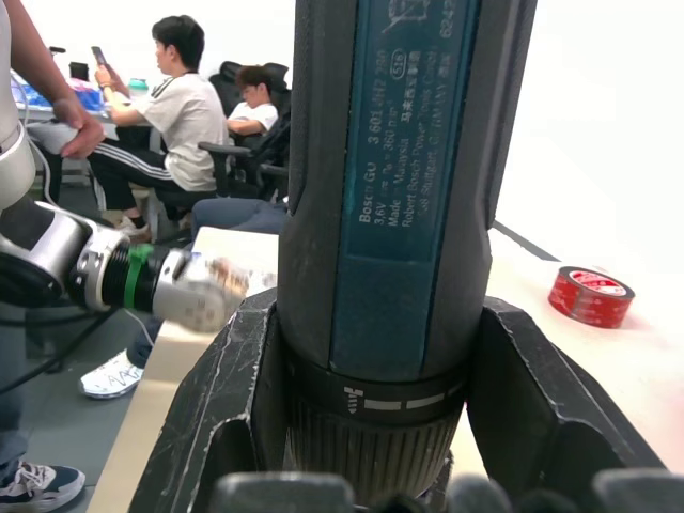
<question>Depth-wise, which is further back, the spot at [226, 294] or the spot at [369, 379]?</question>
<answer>The spot at [226, 294]</answer>
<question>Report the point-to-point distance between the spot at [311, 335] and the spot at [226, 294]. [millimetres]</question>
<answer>About 279 millimeters</answer>
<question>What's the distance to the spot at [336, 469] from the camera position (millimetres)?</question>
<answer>About 80 millimeters</answer>
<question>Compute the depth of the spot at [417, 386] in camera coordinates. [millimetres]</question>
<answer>About 71 millimeters</answer>
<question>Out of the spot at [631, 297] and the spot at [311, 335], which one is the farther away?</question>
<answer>The spot at [631, 297]</answer>
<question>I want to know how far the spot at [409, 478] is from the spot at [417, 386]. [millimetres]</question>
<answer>About 24 millimeters</answer>
